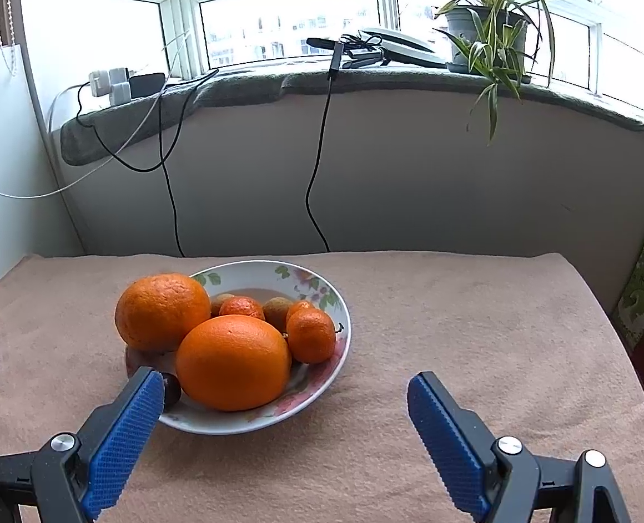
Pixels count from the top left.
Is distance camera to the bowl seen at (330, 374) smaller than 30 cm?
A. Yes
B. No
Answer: A
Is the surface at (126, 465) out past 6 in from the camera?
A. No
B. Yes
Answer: A
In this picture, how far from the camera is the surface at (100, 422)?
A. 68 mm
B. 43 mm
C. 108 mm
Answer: A
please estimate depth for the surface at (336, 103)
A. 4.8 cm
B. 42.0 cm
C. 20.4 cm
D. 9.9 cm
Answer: B
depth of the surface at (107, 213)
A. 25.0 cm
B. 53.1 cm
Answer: B
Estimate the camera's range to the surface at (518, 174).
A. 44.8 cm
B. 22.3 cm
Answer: A
